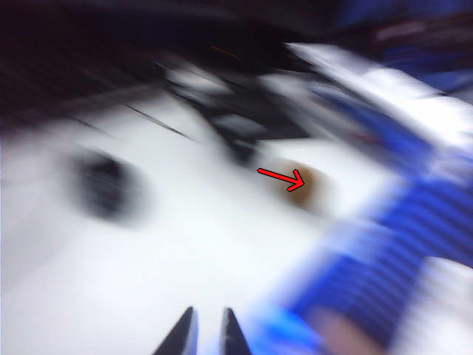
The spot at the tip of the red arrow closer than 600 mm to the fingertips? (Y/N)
Y
